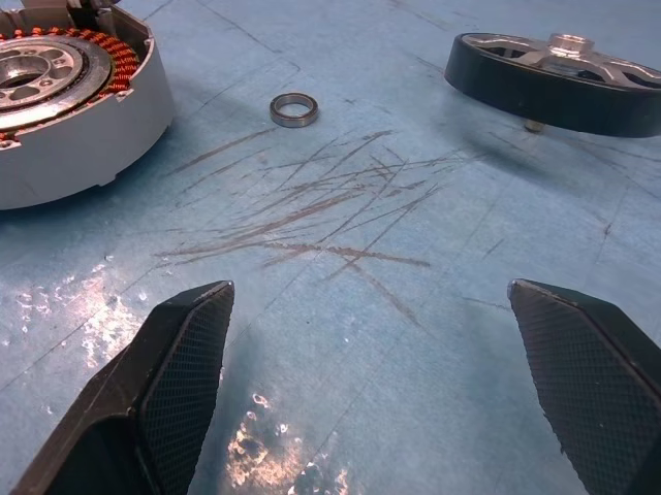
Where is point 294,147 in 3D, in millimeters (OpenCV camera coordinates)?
(-12, -41, 164)

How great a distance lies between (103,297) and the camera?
12.2 centimetres

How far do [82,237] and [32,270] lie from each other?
1.7cm

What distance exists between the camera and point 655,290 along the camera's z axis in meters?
0.13

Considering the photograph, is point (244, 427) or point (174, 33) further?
point (174, 33)

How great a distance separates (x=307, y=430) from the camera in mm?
103

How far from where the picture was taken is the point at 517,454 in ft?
0.33

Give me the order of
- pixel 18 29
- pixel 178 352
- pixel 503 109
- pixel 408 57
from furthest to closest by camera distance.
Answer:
pixel 408 57 > pixel 18 29 > pixel 503 109 > pixel 178 352

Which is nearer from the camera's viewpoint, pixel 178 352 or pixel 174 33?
pixel 178 352

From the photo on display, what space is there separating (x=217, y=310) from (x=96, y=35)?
13.9 centimetres

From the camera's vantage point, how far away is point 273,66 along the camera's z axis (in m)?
0.20

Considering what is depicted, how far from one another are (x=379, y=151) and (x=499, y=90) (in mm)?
48

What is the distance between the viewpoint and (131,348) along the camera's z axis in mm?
70

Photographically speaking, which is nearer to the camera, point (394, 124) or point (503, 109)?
point (503, 109)

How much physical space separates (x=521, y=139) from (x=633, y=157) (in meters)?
0.05

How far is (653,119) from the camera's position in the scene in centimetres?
13.5

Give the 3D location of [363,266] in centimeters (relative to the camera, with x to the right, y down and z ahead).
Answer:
(1.2, 0.6, 13.2)

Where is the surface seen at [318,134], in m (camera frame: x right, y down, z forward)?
(-0.003, -0.048, 0.169)

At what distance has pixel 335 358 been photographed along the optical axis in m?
0.11

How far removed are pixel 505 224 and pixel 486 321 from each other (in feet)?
0.14

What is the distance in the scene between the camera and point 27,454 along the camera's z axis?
98mm

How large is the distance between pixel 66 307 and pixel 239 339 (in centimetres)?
5.3

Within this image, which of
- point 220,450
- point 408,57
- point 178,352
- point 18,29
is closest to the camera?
point 178,352
